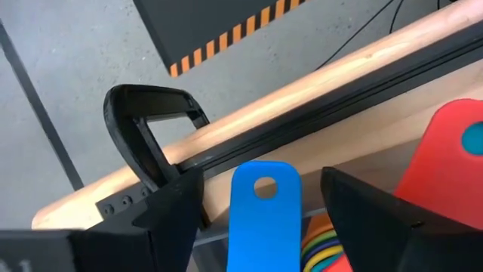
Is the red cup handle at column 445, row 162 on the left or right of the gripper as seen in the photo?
Right.
